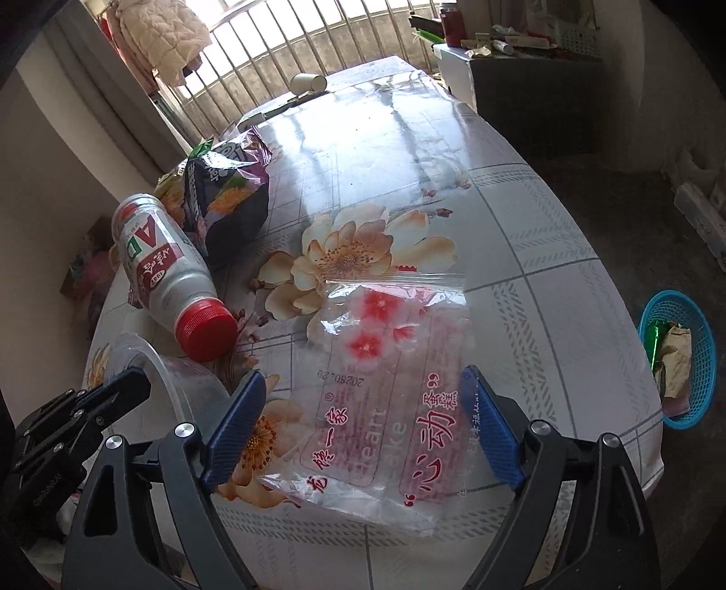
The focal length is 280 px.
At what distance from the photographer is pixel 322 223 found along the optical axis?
8.35 inches

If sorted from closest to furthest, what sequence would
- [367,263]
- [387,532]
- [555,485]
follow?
[555,485], [387,532], [367,263]

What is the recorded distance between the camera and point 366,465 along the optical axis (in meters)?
0.11

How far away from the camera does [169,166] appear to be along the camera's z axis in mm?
998

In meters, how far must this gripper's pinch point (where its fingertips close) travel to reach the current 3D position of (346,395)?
0.01

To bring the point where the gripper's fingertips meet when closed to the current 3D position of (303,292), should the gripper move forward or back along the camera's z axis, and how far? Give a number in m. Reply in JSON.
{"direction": "forward", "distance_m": 0.053}

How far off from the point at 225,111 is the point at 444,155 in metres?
2.45

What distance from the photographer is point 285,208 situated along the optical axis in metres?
0.24

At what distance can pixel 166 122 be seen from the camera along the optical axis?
812mm

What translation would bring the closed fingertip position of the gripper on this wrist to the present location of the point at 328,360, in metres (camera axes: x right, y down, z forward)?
(-0.019, -0.004, 0.022)

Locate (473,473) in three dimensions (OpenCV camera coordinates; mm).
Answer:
(49, 75, 98)

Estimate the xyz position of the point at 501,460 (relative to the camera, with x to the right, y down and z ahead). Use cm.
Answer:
(4.3, 5.0, 6.9)

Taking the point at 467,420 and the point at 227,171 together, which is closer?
the point at 467,420

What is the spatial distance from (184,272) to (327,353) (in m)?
0.11

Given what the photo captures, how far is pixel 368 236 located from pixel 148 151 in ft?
4.58

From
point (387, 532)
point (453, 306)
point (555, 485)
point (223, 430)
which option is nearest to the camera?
point (555, 485)

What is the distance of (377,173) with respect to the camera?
0.22 m

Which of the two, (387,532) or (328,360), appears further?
(328,360)

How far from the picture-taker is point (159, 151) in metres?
0.91

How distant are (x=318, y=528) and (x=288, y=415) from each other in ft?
0.22

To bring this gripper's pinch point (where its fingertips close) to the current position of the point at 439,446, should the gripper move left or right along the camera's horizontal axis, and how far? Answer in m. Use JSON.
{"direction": "right", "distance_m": 0.032}

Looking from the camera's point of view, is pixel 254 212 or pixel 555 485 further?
pixel 254 212

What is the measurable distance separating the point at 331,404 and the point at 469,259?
4.33 inches

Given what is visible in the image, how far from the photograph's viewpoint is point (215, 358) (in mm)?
172

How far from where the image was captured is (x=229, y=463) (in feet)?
0.24

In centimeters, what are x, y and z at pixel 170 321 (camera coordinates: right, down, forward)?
(-12.9, 1.4, 15.7)

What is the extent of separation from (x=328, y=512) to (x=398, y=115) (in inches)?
14.49
